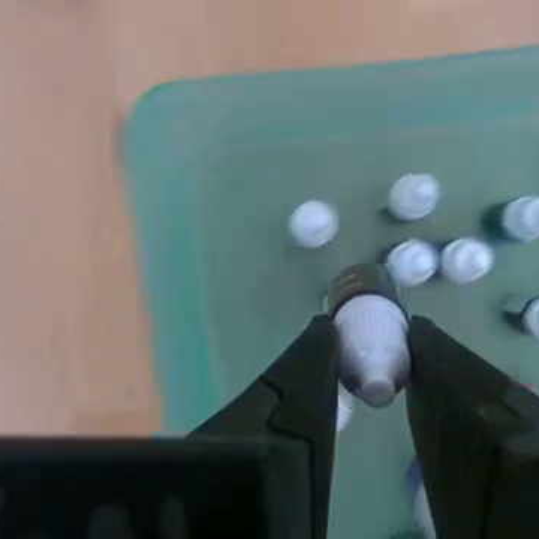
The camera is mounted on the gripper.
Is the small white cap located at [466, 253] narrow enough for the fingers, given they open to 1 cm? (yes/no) No.
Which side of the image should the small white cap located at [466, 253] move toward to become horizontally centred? left
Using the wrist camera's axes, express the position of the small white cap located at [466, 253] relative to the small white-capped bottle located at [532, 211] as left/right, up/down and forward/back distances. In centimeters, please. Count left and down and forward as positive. [+2.6, +1.7, -0.1]
